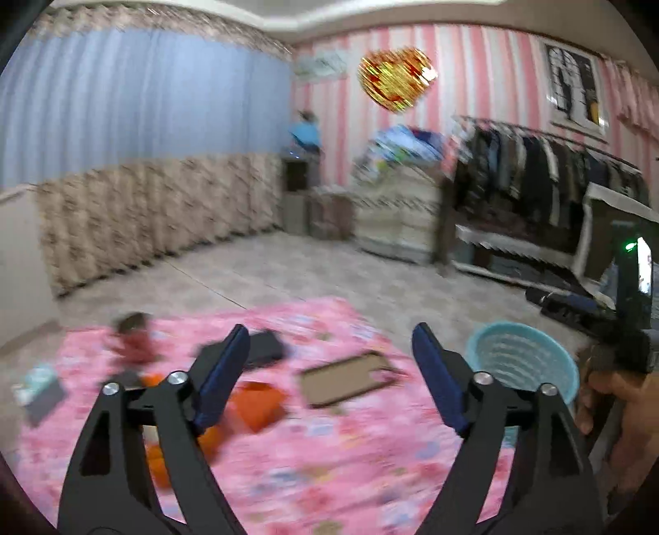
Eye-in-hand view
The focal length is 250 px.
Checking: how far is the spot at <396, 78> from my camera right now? approx. 2.11 metres
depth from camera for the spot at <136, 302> approx. 1.32 metres
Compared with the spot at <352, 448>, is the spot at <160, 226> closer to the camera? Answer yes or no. no
